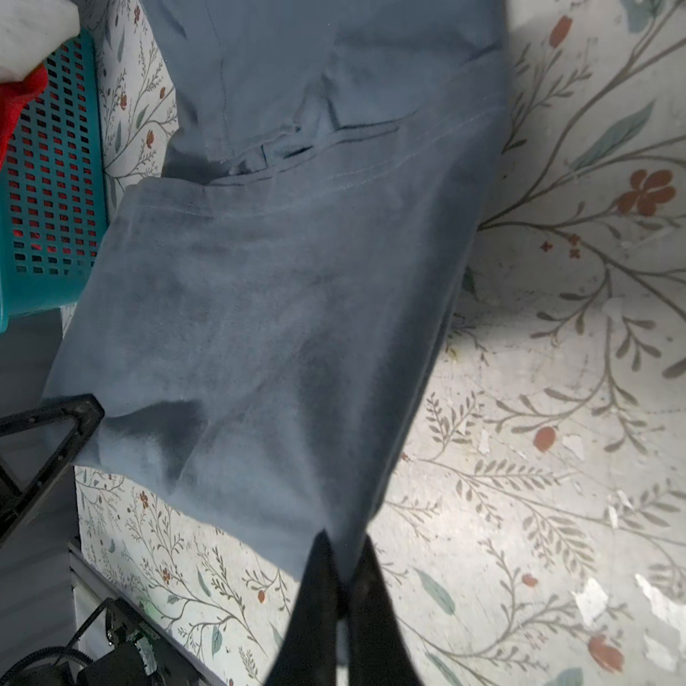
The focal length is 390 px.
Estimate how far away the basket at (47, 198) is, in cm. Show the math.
True span ~ 30.0 cm
Edges: (24, 314), (89, 34)
Apparent span = sqrt((89 - 24)**2 + (314 - 34)**2) = 287 px
Distance from the camera = focal length * true span / apparent span = 390 * 30.0 / 287 = 40.8 cm
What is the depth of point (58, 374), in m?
0.254
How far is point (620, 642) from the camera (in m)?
0.148
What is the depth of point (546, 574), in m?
0.164
